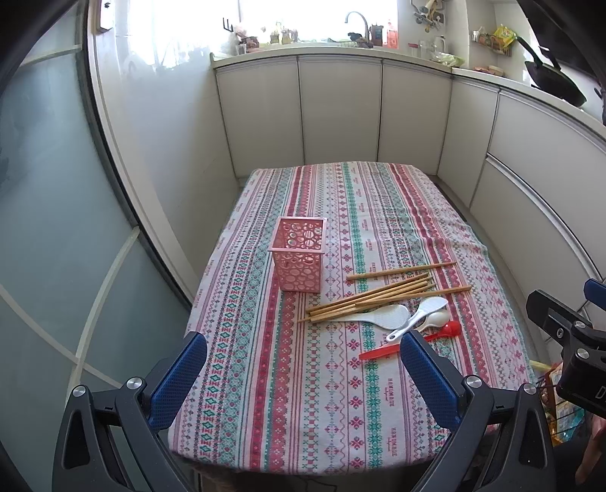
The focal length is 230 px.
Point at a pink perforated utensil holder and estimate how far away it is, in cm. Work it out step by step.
Position in the image: (299, 238)
Endpoints: (294, 290), (298, 217)
Apparent size = sqrt((298 - 294)^2 + (290 - 217)^2) = 73 px
Actual size: about 12.0 cm
Depth = focal length * actual size / apparent size = 230 * 12.0 / 73 = 37.8 cm
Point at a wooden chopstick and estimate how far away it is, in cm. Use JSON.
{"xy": [434, 265], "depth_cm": 41.0}
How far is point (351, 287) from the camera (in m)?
0.39
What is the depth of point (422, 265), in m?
0.41
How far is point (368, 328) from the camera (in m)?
0.34
